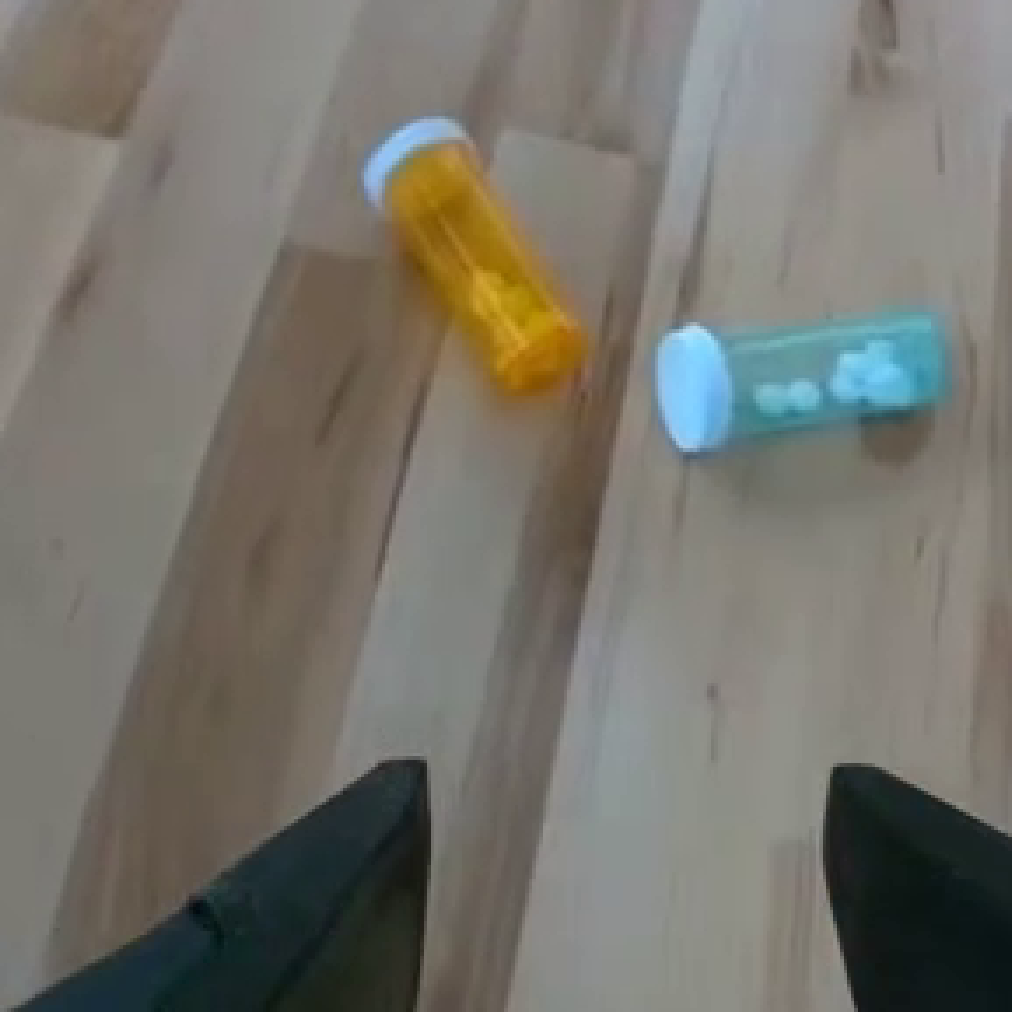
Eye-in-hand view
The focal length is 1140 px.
> How long is the orange bottle at (481,253) in reality?
(A) 4.6 centimeters (B) 6.8 centimeters
B
> Does a 1.2 centimeters opening suffice to grasp the orange bottle at (481,253) across its width?
(A) No (B) Yes
A
> What's the z-distance of the green bottle at (807,379) from the camera?
(A) 47.5 centimeters (B) 25.9 centimeters
B
> Camera distance of the orange bottle at (481,253)?
(A) 70.6 centimeters (B) 26.0 centimeters (C) 42.8 centimeters (D) 116.4 centimeters
B
> Not the pixel distance, the real one: how far is the green bottle at (807,379) from the orange bottle at (481,253)?
(A) 62.1 centimeters (B) 8.0 centimeters (C) 15.8 centimeters (D) 31.4 centimeters
B
